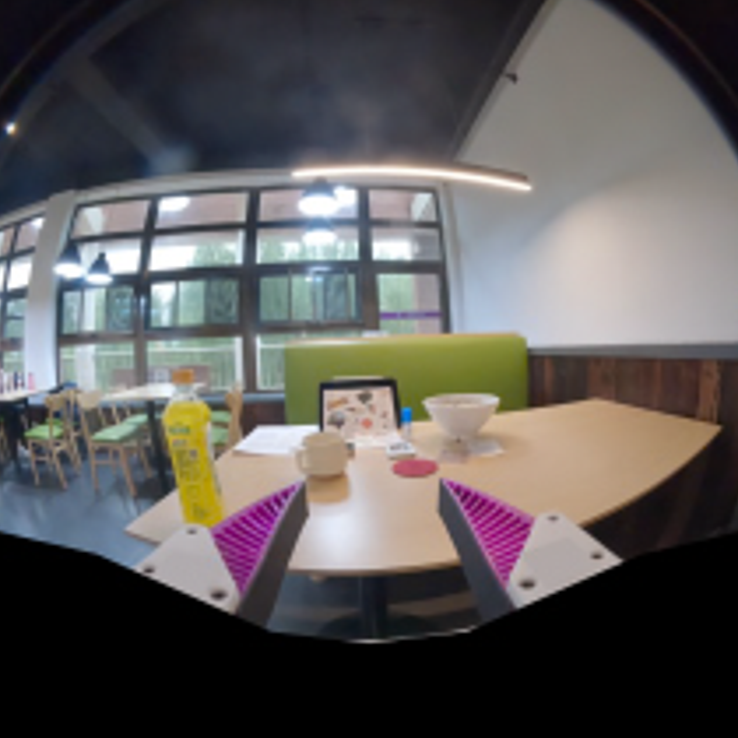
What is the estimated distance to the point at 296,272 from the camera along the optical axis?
3.30 m

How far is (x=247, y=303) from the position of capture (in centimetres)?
318.7

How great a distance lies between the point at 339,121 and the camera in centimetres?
225.7

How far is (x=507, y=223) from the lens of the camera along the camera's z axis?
6.625ft

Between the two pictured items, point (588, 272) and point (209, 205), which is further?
point (209, 205)

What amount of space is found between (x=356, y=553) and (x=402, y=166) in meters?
1.45

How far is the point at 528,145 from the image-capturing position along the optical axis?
1432 mm

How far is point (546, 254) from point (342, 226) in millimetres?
2479

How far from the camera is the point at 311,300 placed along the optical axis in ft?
11.03

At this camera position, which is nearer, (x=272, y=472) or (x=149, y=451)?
(x=272, y=472)

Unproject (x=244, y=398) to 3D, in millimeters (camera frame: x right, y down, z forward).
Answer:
(-1302, 314, 3016)

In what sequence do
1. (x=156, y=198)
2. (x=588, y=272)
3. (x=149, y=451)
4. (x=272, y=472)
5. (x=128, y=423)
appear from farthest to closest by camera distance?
(x=156, y=198) → (x=149, y=451) → (x=128, y=423) → (x=588, y=272) → (x=272, y=472)

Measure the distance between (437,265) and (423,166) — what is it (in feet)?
8.15

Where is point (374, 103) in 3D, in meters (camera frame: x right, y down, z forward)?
(0.044, -2.446, 2.014)

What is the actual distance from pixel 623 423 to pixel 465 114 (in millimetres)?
2907

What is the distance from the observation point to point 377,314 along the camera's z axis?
137.37 inches

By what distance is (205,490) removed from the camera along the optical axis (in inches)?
12.98

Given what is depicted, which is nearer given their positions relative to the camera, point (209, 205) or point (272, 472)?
point (272, 472)

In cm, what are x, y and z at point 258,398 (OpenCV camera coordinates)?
(-114.4, 31.1, 302.6)

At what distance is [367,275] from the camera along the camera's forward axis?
3.44m

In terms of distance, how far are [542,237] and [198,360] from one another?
3.47 metres

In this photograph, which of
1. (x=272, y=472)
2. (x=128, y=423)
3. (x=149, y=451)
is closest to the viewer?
(x=272, y=472)

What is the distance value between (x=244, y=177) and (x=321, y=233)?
1493 mm
